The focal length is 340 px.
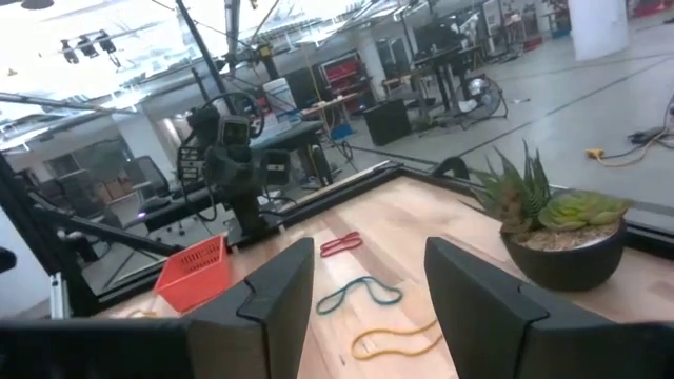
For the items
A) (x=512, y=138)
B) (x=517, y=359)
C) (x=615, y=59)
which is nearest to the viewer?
(x=517, y=359)

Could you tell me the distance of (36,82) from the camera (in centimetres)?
362.1

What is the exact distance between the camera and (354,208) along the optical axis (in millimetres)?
726

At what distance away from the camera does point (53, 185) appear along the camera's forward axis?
368.8 cm

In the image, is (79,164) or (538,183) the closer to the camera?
(538,183)

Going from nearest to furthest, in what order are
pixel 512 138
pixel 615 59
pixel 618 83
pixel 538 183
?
pixel 538 183 → pixel 512 138 → pixel 618 83 → pixel 615 59

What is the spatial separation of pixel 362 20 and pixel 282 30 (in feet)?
3.308

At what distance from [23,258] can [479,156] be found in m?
4.370

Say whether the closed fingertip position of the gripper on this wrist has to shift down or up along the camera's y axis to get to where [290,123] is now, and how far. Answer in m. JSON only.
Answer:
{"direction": "up", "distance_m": 0.306}

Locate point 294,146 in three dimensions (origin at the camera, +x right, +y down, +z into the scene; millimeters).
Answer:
(-176, -179, 1347)

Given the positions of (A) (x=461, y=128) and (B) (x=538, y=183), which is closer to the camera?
(B) (x=538, y=183)

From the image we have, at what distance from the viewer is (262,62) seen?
169.7cm

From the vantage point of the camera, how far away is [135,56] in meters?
3.809

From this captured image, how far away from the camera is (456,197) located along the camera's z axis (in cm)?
59.9

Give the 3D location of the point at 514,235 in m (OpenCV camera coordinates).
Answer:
(0.173, 0.043, 0.337)

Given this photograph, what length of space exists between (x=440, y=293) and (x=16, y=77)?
5028 mm

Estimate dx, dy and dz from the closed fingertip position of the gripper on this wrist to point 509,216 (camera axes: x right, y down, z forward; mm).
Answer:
(156, 5, 224)

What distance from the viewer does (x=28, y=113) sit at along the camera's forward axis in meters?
3.654

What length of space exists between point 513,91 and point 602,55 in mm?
1062

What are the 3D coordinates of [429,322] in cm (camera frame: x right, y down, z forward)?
(9.2, 13.3, 34.9)

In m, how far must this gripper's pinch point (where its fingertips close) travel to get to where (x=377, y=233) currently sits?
0.477

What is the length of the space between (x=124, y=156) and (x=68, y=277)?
387.7cm

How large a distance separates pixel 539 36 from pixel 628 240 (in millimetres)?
5462

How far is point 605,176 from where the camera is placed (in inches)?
86.87

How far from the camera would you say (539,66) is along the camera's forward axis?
4.568 m

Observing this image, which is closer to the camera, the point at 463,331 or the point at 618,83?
the point at 463,331

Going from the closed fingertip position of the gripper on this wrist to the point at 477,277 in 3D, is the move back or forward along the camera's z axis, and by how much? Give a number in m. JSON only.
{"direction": "back", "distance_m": 0.033}
